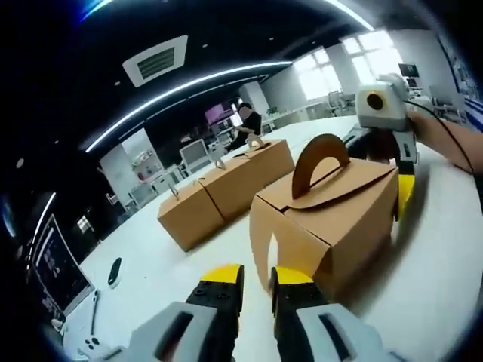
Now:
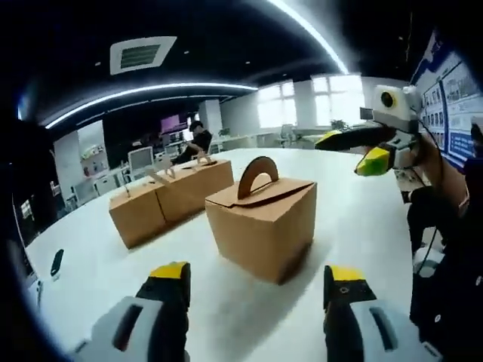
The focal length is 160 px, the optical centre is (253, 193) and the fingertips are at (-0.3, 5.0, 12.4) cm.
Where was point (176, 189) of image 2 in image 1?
[229, 182]
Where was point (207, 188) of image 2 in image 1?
[266, 173]
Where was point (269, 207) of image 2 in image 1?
[336, 209]
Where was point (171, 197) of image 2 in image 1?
[225, 191]
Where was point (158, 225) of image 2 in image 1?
[216, 222]
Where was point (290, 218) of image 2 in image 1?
[365, 223]
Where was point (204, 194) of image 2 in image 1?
[262, 182]
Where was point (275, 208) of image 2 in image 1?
[345, 213]
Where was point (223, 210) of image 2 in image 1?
[275, 213]
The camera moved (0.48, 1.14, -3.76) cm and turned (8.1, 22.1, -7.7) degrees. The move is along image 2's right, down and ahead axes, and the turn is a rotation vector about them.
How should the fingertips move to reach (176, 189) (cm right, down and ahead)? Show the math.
Match in image 1: (229, 182)
Lens distortion: too large to triangulate
Depth by eye ≈ 28.1 cm
Right of the camera ≈ -14.6 cm
Down from the camera ≈ -0.7 cm
Offset = (right, down, depth) − fingertips = (-14.6, -0.7, 28.1) − (-0.3, 5.0, 12.4) = (-14.3, -5.7, 15.7) cm
Between the fingers? no
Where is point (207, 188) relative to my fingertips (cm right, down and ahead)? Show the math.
Match in image 1: (266, 173)
Lens distortion: small
With the camera's turn undone = (266, 173) rotated by (-8.1, -22.1, 7.7) degrees = (204, 193)
Parallax in y = 193 − 188 = 5 px, too small to triangulate
Depth by eye ≈ 33.9 cm
Right of the camera ≈ -10.1 cm
Down from the camera ≈ -1.0 cm
Offset = (right, down, depth) − fingertips = (-10.1, -1.0, 33.9) − (-0.3, 5.0, 12.4) = (-9.8, -6.0, 21.5) cm
Between the fingers? no
